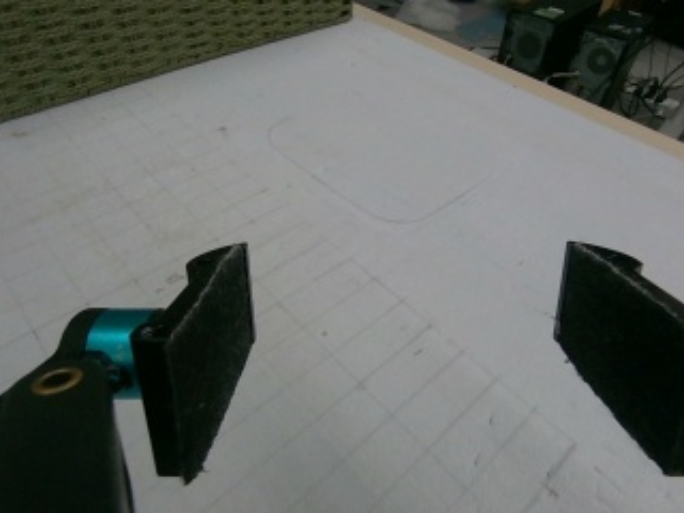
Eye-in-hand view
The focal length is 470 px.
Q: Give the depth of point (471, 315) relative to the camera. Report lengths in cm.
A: 23.1 cm
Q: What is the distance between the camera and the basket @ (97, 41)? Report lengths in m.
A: 0.350 m
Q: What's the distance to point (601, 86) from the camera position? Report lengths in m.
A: 1.495 m
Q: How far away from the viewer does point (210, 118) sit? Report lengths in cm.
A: 35.2 cm
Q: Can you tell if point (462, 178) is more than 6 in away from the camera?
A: Yes
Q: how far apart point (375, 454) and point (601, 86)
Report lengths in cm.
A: 168.7 cm
